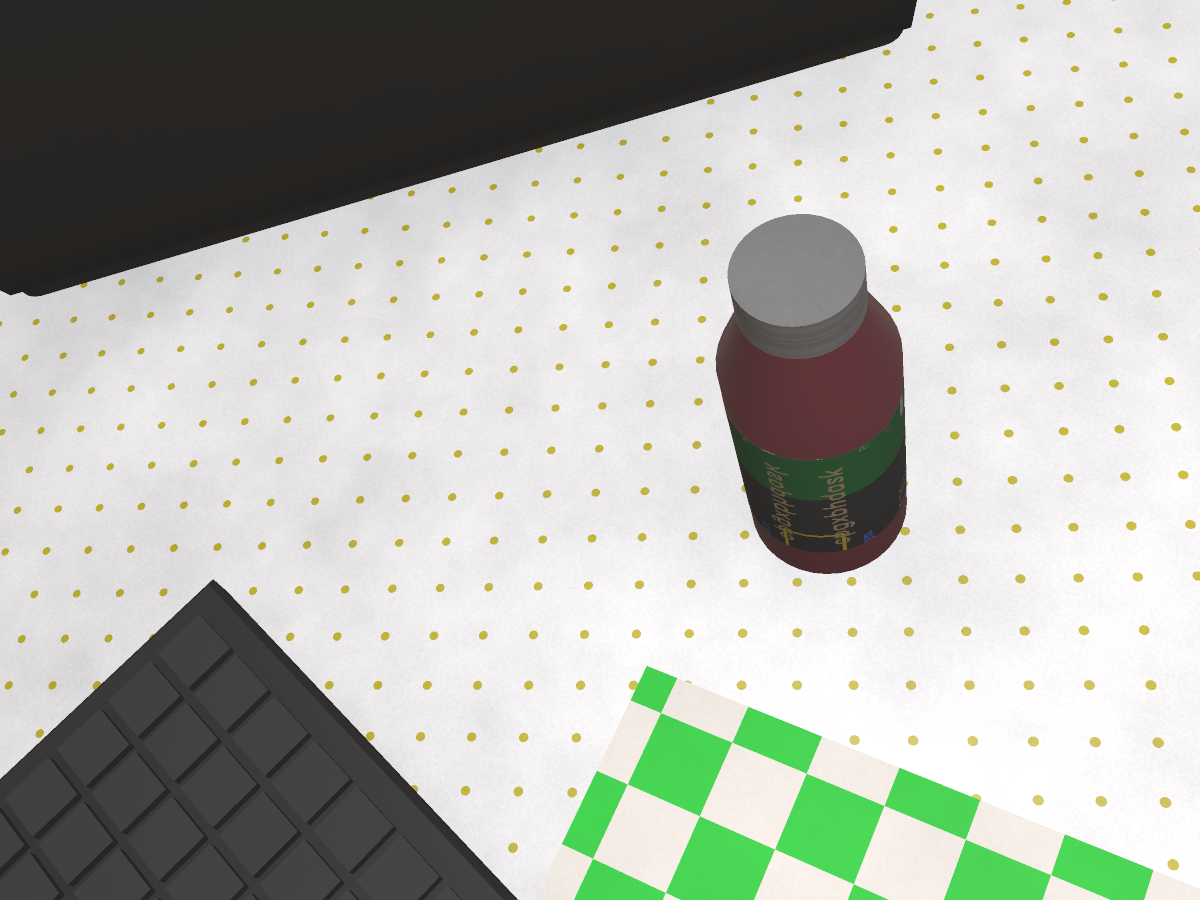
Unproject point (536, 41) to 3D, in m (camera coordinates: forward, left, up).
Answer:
(0.412, 0.019, 0.122)

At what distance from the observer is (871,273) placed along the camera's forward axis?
0.43m

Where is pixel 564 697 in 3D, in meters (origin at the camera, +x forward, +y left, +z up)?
(0.389, 0.010, -0.070)

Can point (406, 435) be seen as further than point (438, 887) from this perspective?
Yes

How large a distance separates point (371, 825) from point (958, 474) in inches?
7.50

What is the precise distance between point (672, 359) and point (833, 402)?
125mm

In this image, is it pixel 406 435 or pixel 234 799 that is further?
pixel 406 435

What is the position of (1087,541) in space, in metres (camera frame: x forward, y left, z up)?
(0.379, -0.134, -0.025)

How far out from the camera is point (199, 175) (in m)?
0.44

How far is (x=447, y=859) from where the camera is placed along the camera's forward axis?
0.36 meters

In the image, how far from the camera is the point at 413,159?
47.2cm

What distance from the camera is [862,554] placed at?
0.38 m

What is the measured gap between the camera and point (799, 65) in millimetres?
476

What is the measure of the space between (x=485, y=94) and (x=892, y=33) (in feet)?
0.47

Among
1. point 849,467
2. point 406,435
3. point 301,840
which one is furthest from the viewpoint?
point 406,435

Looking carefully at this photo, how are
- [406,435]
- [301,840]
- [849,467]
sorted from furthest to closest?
[406,435] → [301,840] → [849,467]

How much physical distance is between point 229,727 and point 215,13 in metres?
0.19

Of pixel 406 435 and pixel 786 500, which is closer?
pixel 786 500

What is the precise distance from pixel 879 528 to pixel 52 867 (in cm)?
24.6

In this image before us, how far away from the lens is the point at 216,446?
455mm

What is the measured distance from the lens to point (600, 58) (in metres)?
0.43

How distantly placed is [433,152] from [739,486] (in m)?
0.16

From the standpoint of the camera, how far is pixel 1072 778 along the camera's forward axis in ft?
1.15
